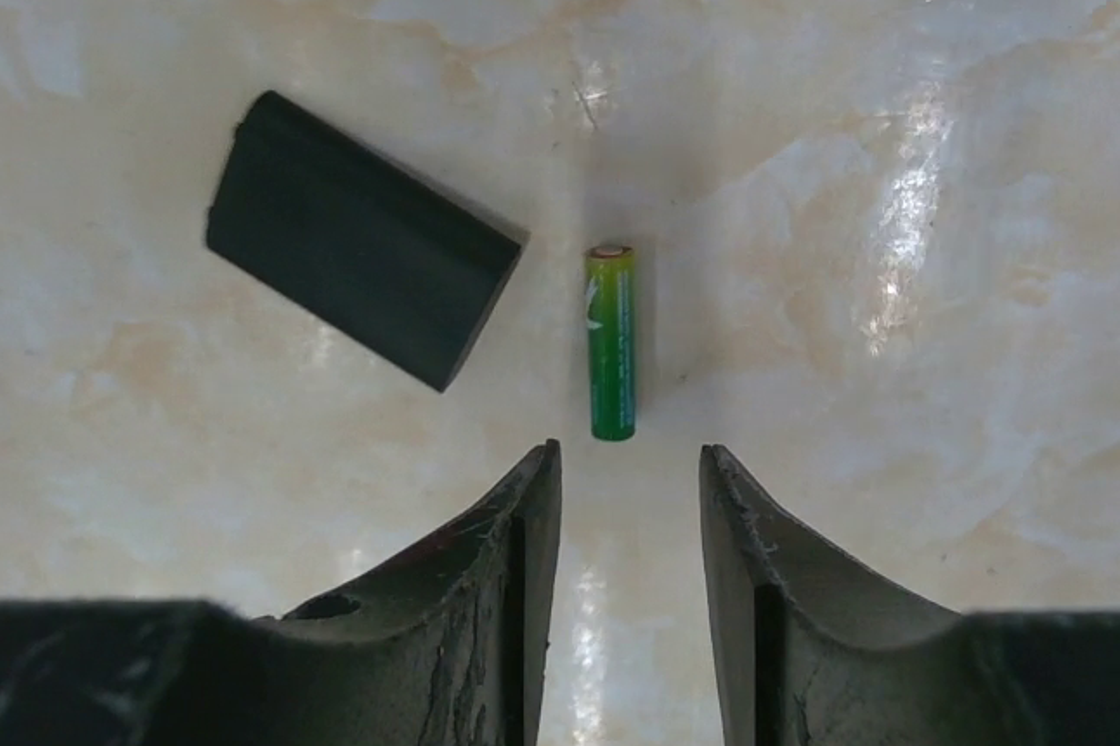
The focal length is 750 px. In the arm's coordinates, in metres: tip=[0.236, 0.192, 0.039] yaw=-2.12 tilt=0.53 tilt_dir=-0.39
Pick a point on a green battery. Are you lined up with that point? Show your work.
Green battery: at (609, 257)
Spot straight below the gripper: (639, 415)
Error right in the picture: about -0.006 m
Error up in the picture: about 0.036 m
Picture right, in the arm's axes = (cos(yaw), sin(yaw)) = (cos(-2.12), sin(-2.12)) = (-0.522, -0.853)
Picture up, in the arm's axes = (-sin(yaw), cos(yaw)) = (0.853, -0.522)
Move = error right * picture right + error up * picture up = -0.006 * (-0.522, -0.853) + 0.036 * (0.853, -0.522) = (0.034, -0.014) m
New position = tip + move = (0.236, 0.192) + (0.034, -0.014) = (0.270, 0.178) m
Distance to move = sqrt(0.034^2 + (-0.014)^2) = 0.037 m
Lined up (within 0.02 m)? 0.037 >= 0.02, so no
